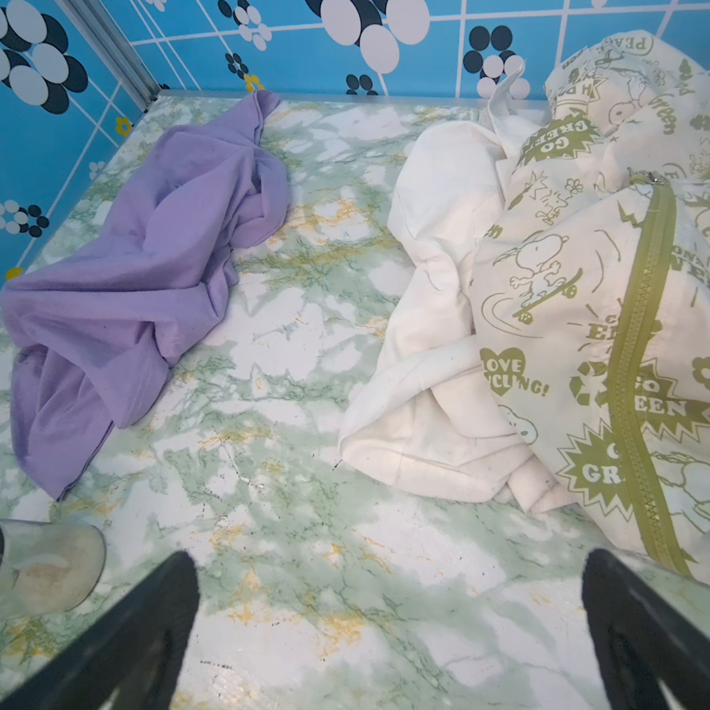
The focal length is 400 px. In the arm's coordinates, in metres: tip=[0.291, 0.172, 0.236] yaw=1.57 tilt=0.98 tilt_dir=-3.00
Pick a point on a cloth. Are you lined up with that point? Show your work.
Cloth: at (105, 316)
Going straight down, the gripper lands at: (447, 571)
Error right in the image ~ -0.329 m
Error up in the image ~ 0.218 m
Image right, in the arm's axes = (cos(yaw), sin(yaw)) = (cos(1.57), sin(1.57)) = (0.001, 1.000)
Image up, in the arm's axes = (-sin(yaw), cos(yaw)) = (-1.000, 0.001)
Move = error right * image right + error up * image up = -0.329 * (0.001, 1.000) + 0.218 * (-1.000, 0.001) = (-0.218, -0.329) m
New position = tip + move = (0.291, 0.172) + (-0.218, -0.329) = (0.073, -0.157) m
Distance to move = sqrt((-0.218)**2 + (-0.329)**2) = 0.395 m
Lined up (within 0.02 m)? 0.395 >= 0.02, so no
